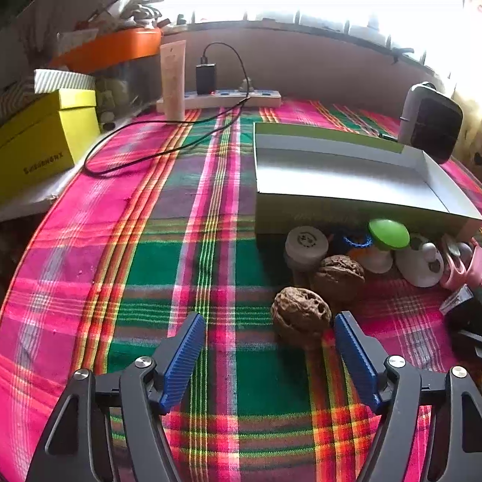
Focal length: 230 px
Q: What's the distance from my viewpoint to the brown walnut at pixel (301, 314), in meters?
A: 0.105 meters, roughly.
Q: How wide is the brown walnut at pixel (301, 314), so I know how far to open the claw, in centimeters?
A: Probably around 2.9 centimeters.
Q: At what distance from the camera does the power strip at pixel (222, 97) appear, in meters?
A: Roughly 0.369 meters.
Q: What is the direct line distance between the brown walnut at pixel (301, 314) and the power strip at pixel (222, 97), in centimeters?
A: Roughly 43.9 centimeters in a straight line.
